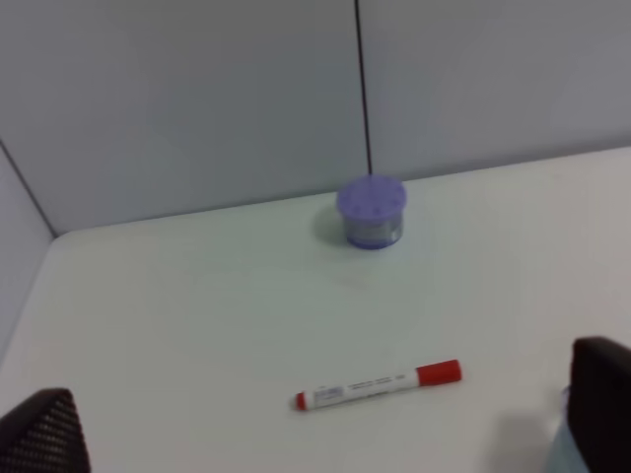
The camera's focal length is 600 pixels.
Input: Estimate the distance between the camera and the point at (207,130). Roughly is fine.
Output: 68 cm
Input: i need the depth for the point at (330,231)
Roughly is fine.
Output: 67 cm
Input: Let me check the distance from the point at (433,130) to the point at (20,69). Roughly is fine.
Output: 45 cm
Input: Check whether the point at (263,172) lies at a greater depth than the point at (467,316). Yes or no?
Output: Yes
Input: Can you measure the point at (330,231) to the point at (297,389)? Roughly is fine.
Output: 21 cm
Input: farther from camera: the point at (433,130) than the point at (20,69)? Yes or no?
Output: Yes
